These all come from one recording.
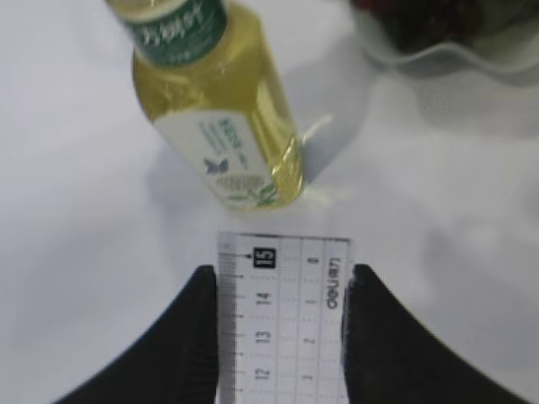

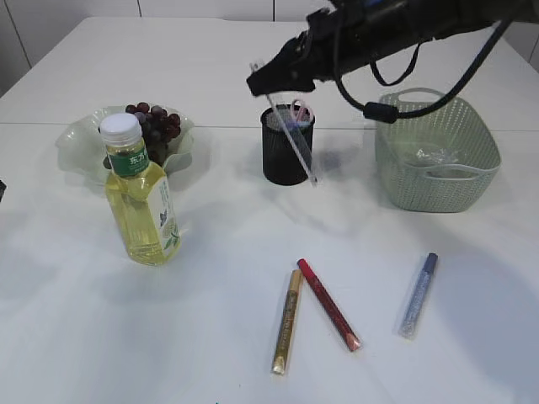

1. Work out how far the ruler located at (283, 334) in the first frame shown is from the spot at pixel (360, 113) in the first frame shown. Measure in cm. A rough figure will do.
25
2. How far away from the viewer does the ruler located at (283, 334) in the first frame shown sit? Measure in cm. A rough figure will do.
11
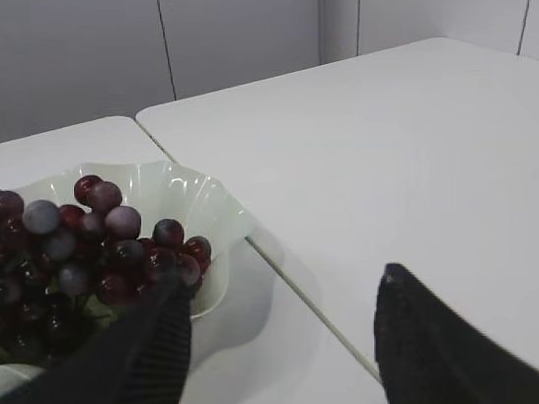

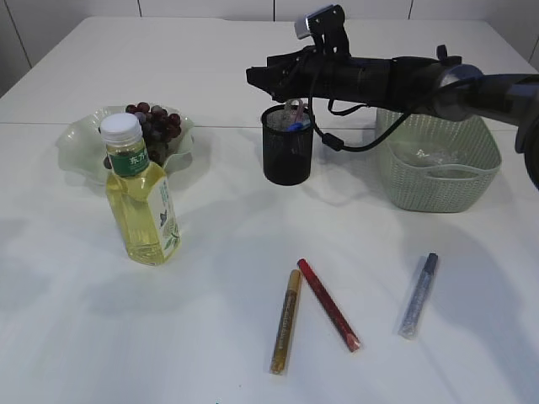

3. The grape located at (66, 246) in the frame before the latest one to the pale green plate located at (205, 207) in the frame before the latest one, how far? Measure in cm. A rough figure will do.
12
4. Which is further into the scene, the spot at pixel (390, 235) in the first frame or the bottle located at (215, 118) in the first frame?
spot at pixel (390, 235) in the first frame
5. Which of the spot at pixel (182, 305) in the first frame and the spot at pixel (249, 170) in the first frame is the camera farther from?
spot at pixel (249, 170) in the first frame
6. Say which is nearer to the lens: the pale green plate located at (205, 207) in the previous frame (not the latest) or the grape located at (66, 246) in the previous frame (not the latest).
grape
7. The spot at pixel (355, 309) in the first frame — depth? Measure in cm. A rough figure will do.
10
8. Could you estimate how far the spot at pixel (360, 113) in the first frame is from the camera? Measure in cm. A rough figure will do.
34
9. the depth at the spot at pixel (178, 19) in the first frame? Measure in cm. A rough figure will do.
18
